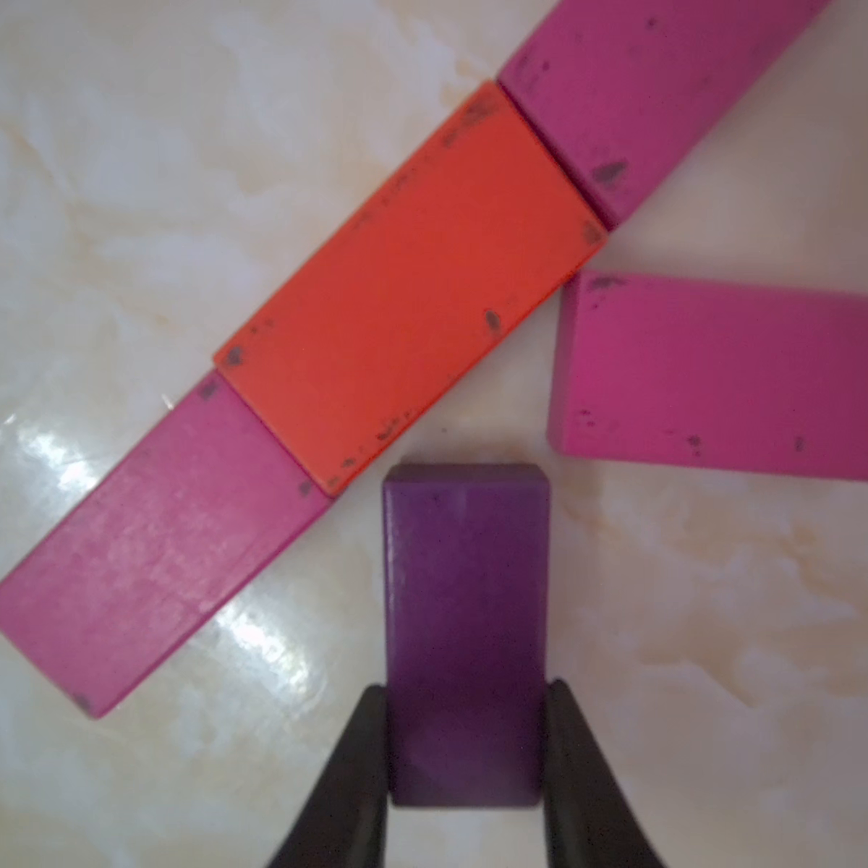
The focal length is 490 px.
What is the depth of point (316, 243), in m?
0.091
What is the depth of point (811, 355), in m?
0.081
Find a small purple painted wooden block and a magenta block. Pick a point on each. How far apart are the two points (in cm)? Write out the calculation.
Small purple painted wooden block: pixel (625, 77), depth ≈ 7.5 cm
Magenta block: pixel (210, 498), depth ≈ 8.4 cm
Offset in the image plane ≈ 9.2 cm
Depth offset = 8.4 - 7.5 = 0.9 cm
Distance = sqrt(offset in the image plane^2 + depth offset^2) = sqrt(9.2^2 + 0.9^2) = 9.2 cm
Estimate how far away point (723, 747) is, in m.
0.105
